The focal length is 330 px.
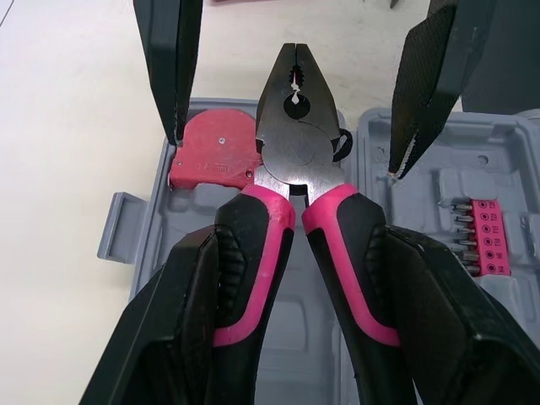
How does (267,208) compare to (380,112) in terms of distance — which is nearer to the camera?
(267,208)

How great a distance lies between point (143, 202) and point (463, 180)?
197mm

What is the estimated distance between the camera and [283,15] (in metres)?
0.286

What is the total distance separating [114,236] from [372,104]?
200 mm

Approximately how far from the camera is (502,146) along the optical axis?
22.1 cm

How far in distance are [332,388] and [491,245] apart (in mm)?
121

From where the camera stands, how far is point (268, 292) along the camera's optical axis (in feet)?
0.259

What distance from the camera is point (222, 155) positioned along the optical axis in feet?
0.699

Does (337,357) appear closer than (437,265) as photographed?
No

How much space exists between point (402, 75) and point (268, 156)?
0.053 m

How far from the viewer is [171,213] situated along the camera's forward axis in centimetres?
20.9

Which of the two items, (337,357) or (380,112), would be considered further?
(380,112)

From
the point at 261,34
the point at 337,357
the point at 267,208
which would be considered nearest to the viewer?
the point at 267,208

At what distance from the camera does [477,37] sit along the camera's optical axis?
3.26 inches

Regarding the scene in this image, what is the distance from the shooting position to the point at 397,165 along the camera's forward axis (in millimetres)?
105

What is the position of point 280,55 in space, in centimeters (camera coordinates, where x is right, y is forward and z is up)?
(0.3, 12.1, 5.5)

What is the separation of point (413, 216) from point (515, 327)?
146mm

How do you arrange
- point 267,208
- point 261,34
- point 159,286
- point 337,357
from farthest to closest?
point 261,34
point 337,357
point 267,208
point 159,286

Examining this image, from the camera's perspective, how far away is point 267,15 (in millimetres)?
286

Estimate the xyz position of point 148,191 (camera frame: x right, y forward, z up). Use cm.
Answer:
(-8.5, 22.6, 0.8)

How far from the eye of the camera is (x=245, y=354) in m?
0.082

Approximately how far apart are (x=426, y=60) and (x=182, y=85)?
69 mm

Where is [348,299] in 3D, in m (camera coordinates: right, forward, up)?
(0.017, 0.076, -0.022)
